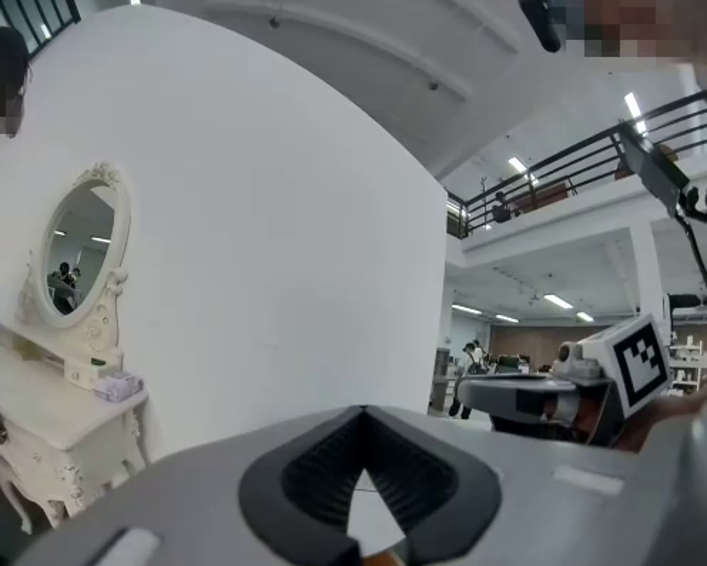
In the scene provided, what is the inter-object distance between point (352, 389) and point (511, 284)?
4.369 m

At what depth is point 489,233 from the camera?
9.338 feet

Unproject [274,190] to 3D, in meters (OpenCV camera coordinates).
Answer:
(-0.327, -0.389, 0.849)

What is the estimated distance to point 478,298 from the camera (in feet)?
16.798

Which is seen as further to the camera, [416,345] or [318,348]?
[416,345]

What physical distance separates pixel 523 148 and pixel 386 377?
5.956 metres

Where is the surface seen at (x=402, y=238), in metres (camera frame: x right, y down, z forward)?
(0.237, -0.217, 1.029)

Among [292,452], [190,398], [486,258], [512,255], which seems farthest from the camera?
[486,258]

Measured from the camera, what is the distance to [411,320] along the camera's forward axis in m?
0.977

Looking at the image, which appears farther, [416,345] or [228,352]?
[416,345]

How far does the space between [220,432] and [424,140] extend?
6009 mm

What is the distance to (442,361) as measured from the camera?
13.960 feet

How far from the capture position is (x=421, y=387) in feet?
3.091

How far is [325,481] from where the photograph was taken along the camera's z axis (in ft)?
0.217

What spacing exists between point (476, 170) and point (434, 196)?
532.4 centimetres

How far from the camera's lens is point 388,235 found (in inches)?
39.47

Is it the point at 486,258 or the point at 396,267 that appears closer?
the point at 396,267

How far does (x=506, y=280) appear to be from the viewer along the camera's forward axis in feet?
12.009

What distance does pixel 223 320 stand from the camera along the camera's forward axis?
0.710m

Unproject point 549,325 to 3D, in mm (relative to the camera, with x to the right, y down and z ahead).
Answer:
(5914, 1156, 5031)

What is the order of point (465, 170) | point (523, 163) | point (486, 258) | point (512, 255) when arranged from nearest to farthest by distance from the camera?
point (512, 255) < point (486, 258) < point (523, 163) < point (465, 170)

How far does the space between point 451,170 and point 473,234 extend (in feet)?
6.820

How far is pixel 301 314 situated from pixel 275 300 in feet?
0.364
